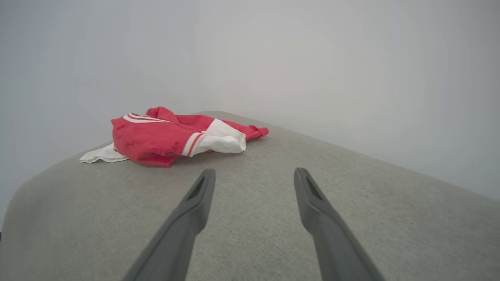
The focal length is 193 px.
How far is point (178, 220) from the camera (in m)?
0.072
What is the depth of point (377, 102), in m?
0.409
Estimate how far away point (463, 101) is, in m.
0.321
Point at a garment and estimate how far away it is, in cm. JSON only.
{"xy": [164, 136], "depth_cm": 28.8}
